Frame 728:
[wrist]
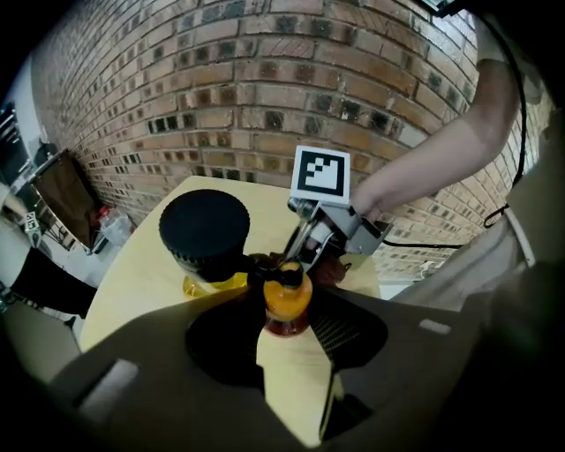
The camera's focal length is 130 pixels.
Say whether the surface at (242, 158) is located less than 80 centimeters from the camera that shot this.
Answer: yes
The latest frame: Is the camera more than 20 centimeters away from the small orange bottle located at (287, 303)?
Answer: no
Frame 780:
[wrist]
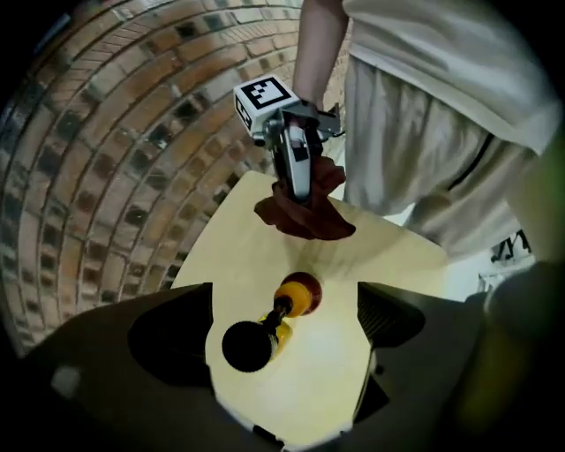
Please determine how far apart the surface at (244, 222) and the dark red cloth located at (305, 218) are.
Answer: They're about 22.0 centimeters apart.
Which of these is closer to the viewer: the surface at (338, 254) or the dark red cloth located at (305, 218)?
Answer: Looks like the dark red cloth located at (305, 218).
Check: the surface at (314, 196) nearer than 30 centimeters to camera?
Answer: yes
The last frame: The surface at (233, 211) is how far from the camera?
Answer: Looks like 38.4 centimeters.
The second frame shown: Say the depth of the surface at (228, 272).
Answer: The depth is 31.0 centimeters.
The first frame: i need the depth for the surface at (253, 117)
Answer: 28.7 centimeters.
